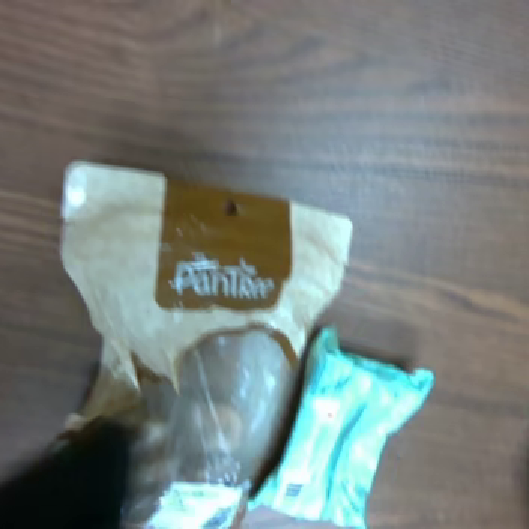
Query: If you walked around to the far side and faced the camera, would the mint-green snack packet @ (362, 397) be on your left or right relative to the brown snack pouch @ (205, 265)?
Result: left
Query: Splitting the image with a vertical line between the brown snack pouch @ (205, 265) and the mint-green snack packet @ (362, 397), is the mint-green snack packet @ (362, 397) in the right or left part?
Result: right
